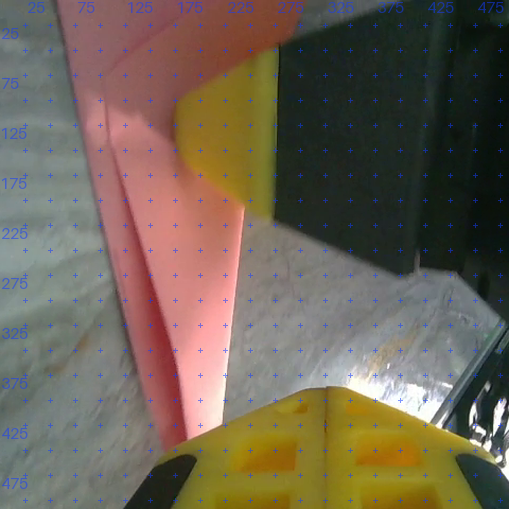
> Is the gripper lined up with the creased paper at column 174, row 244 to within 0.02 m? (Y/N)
N
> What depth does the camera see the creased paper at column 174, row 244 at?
0.119 m
